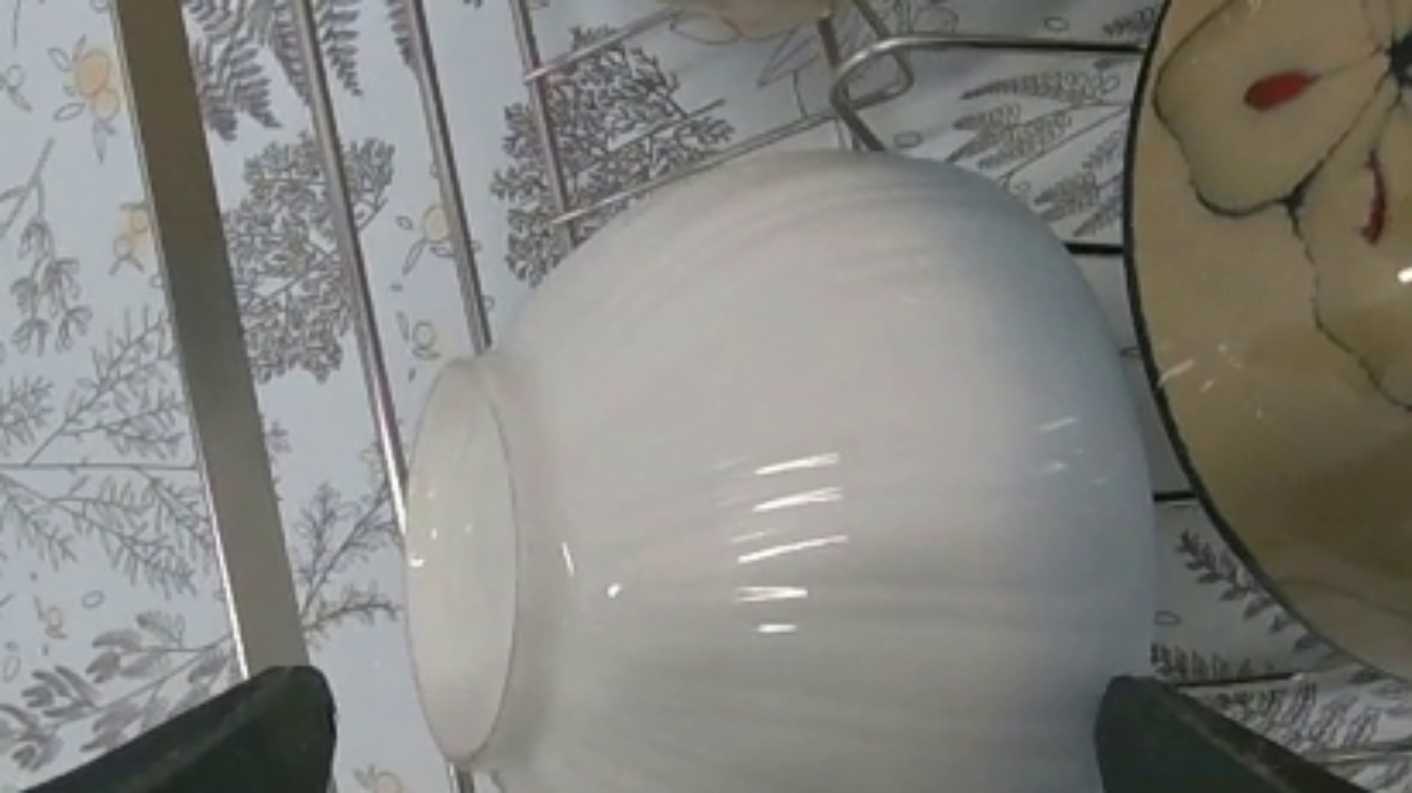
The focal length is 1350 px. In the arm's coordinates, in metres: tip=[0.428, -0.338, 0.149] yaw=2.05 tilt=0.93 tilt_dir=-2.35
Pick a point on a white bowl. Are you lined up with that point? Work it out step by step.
White bowl: at (785, 564)
Going straight down, the gripper lands at: (717, 702)
Error right in the image ≈ 0.008 m
Error up in the image ≈ 0.015 m
Image right, in the arm's axes = (cos(yaw), sin(yaw)) = (cos(2.05), sin(2.05)) = (-0.461, 0.887)
Image up, in the arm's axes = (-sin(yaw), cos(yaw)) = (-0.887, -0.461)
Move = error right · image right + error up · image up = 0.008 · (-0.461, 0.887) + 0.015 · (-0.887, -0.461) = (-0.017, 0.000) m
Goal = tip + move = (0.428, -0.338) + (-0.017, 0.000) = (0.411, -0.338) m
Distance to move = √((-0.017)² + 0.000²) = 0.017 m
Lined up (within 0.02 m)? 0.017 < 0.02, so yes
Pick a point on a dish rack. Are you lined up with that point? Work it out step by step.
Dish rack: at (166, 156)
Going straight down, the gripper lands at: (717, 702)
Error right in the image ≈ -0.097 m
Error up in the image ≈ 0.075 m
Image right, in the arm's axes = (cos(yaw), sin(yaw)) = (cos(2.05), sin(2.05)) = (-0.461, 0.887)
Image up, in the arm's axes = (-sin(yaw), cos(yaw)) = (-0.887, -0.461)
Move = error right · image right + error up · image up = -0.097 · (-0.461, 0.887) + 0.075 · (-0.887, -0.461) = (-0.022, -0.121) m
Goal = tip + move = (0.428, -0.338) + (-0.022, -0.121) = (0.406, -0.459) m
Distance to move = √((-0.022)² + (-0.121)²) = 0.123 m
Lined up (within 0.02 m)? 0.123 ≥ 0.02, so no
